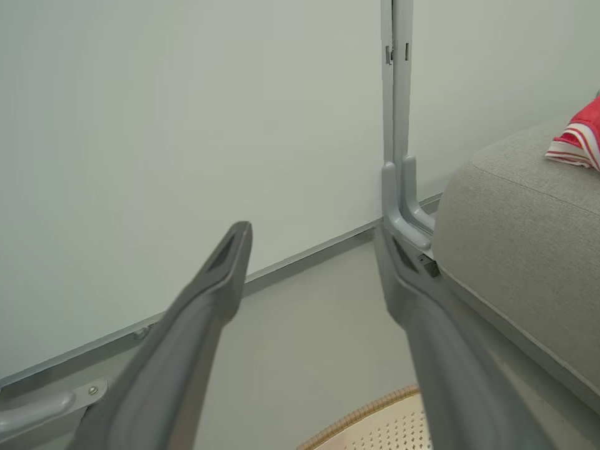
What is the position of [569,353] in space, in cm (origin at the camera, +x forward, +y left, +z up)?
(40.1, -36.6, -17.5)

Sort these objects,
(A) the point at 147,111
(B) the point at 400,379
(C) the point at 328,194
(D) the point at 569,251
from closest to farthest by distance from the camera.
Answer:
(D) the point at 569,251
(A) the point at 147,111
(B) the point at 400,379
(C) the point at 328,194

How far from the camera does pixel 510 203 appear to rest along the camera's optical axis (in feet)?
1.42

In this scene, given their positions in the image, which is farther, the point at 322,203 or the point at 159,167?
the point at 322,203

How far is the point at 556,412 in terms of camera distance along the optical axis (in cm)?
46.1

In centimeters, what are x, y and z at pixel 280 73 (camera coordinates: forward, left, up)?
(54.7, 3.5, 27.5)

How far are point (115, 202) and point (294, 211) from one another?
0.35m

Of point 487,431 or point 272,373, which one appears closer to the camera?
point 487,431

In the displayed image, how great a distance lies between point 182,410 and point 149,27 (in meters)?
0.54

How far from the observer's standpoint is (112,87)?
44.9 cm

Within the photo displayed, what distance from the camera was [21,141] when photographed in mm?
430

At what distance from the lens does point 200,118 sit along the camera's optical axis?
52.3 centimetres

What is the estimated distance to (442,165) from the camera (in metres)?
0.84

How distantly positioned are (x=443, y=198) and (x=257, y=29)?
439 millimetres

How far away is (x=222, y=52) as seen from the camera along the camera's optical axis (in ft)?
1.62

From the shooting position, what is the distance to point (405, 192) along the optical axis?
803 mm

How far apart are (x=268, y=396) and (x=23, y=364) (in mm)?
482

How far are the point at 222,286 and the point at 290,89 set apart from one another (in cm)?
55.7

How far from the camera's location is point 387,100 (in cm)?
67.2

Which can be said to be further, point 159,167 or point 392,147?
point 392,147

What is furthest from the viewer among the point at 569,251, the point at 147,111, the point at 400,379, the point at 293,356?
the point at 293,356

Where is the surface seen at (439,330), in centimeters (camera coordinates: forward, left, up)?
(6.9, -3.1, -2.4)

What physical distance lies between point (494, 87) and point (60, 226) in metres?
1.04
